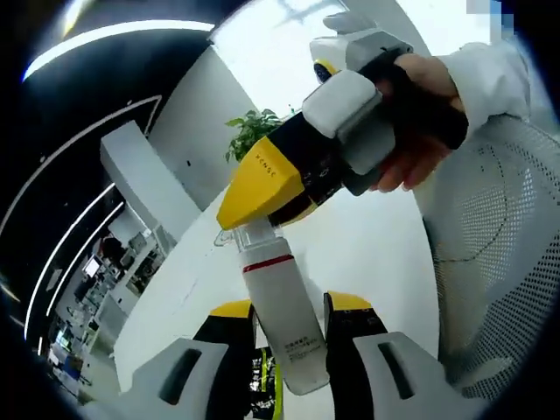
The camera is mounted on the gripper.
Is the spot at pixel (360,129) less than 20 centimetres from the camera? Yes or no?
Yes.

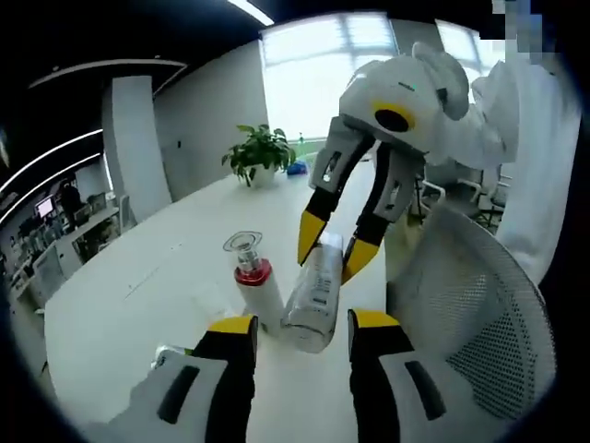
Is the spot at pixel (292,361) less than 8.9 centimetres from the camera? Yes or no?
No.

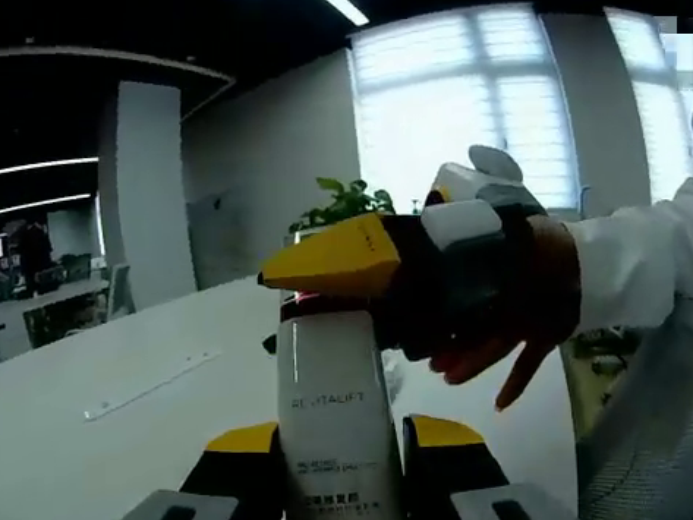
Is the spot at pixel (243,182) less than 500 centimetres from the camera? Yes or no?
Yes.

